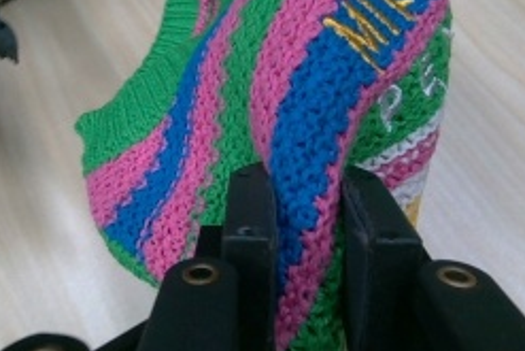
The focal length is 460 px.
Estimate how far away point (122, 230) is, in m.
0.121
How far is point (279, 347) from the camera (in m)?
0.085
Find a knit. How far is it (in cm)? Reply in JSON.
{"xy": [290, 77], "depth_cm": 9.3}
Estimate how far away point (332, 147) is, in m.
0.090
